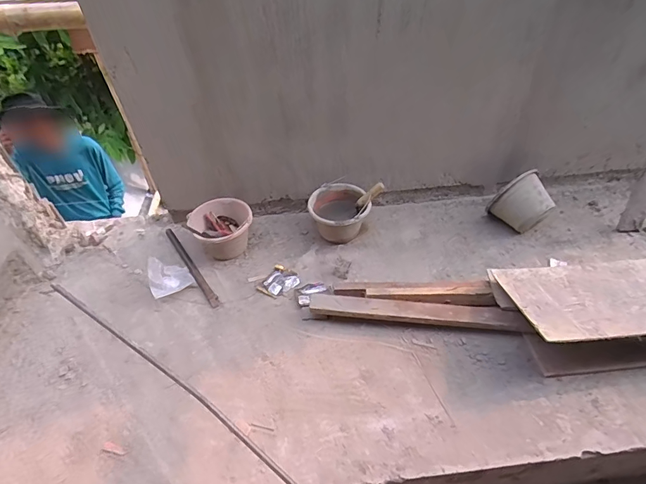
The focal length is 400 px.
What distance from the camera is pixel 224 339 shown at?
132.2 centimetres

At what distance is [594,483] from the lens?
1.161 metres

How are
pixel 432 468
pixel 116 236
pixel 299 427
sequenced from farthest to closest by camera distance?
pixel 116 236 > pixel 299 427 > pixel 432 468

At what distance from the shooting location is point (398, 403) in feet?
3.780

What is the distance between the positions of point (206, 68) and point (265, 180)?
459 mm

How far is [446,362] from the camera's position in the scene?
47.99 inches

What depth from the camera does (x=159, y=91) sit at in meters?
1.274

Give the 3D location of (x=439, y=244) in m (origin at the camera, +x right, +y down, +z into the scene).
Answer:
(0.453, 0.011, 1.553)

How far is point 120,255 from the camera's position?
1.561 m

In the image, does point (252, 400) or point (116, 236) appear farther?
point (116, 236)

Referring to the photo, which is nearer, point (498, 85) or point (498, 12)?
point (498, 12)

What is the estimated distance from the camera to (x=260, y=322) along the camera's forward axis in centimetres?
135.1

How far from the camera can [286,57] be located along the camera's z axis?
4.060ft

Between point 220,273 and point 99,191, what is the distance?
1.029 metres

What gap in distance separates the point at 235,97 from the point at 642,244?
1.521 m

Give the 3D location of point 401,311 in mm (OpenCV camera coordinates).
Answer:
(251, 222, 1283)

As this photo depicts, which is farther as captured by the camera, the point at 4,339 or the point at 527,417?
the point at 4,339

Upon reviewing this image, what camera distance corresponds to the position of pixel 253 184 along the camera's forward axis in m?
1.579

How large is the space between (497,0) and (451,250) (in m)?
0.817

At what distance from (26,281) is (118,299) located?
13.16 inches

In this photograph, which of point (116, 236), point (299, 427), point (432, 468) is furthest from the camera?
point (116, 236)

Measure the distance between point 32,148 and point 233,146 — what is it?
1.013 m

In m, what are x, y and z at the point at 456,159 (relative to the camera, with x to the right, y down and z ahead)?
(0.531, -0.329, 1.594)
